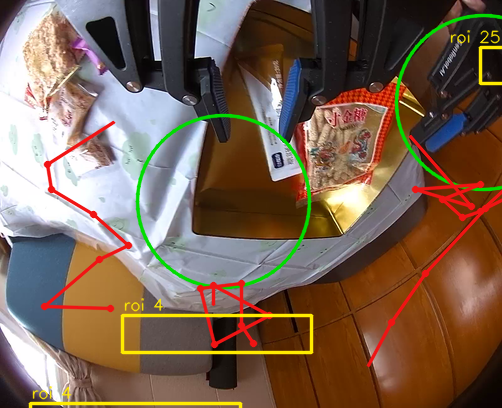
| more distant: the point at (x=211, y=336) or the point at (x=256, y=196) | The point at (x=211, y=336). |
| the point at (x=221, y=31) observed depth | 139 mm. |
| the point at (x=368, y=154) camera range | 253 mm. |
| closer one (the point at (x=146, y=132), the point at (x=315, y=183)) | The point at (x=146, y=132). |
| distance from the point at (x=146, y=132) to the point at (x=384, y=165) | 349 mm. |
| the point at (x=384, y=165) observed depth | 266 mm. |
